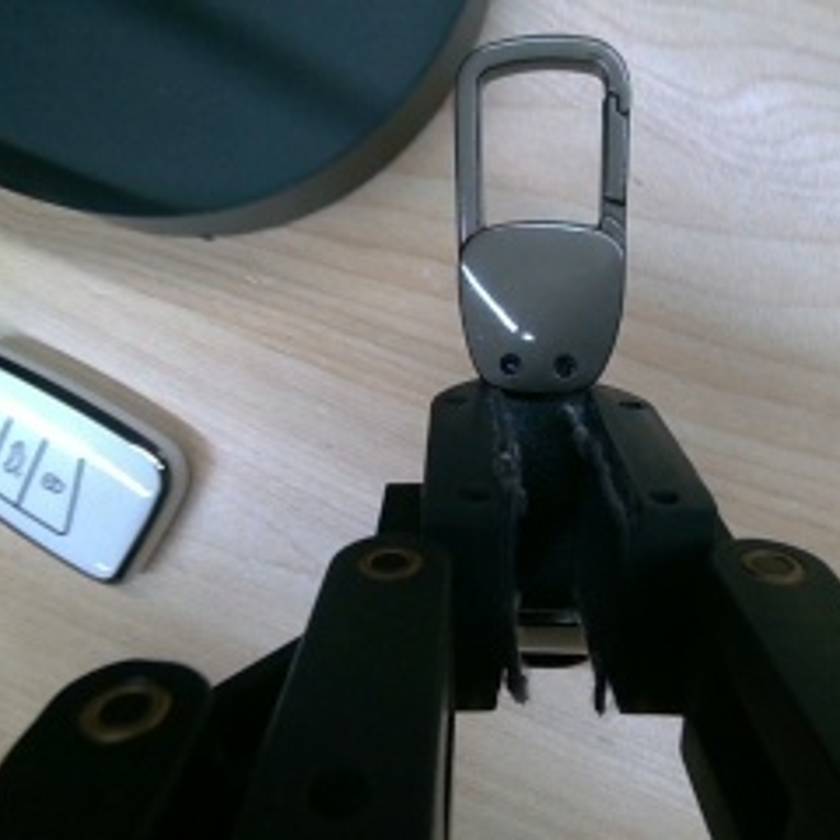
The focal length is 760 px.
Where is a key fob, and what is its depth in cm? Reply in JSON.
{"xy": [61, 463], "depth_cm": 18.5}
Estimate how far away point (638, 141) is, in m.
0.189
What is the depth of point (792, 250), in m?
0.191
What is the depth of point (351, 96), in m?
0.188
